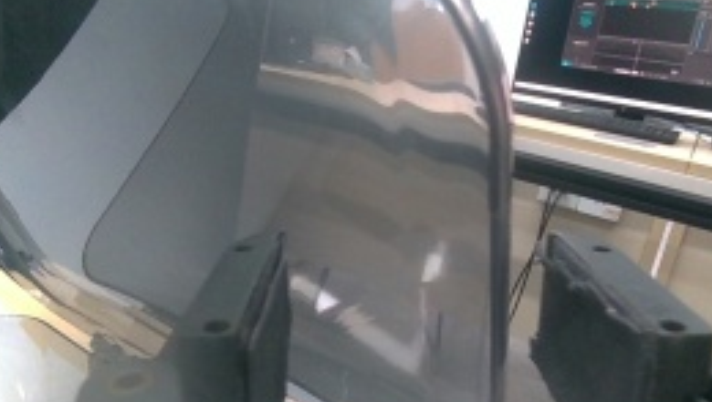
depth to point x=540, y=9:
157.4 cm.
camera proximity point x=614, y=222 vs point x=647, y=324:
Point x=647, y=324.
point x=669, y=6 vs point x=28, y=329 nearer:
Point x=28, y=329.
